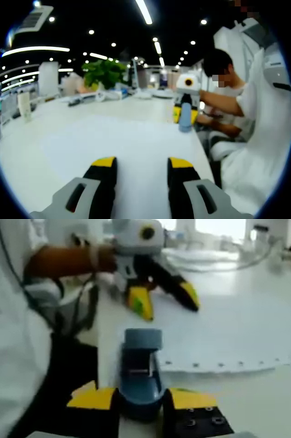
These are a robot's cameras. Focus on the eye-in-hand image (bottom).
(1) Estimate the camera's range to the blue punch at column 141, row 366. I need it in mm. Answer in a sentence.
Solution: The blue punch at column 141, row 366 sits 136 mm from the camera.
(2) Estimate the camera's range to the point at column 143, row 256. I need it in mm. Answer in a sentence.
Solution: The point at column 143, row 256 sits 312 mm from the camera.
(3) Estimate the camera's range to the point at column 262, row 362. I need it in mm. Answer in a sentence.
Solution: The point at column 262, row 362 sits 171 mm from the camera.
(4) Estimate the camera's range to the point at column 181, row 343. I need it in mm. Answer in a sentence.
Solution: The point at column 181, row 343 sits 205 mm from the camera.
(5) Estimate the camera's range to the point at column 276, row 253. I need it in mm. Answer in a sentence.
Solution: The point at column 276, row 253 sits 572 mm from the camera.
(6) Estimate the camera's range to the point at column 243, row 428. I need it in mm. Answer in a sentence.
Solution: The point at column 243, row 428 sits 109 mm from the camera.
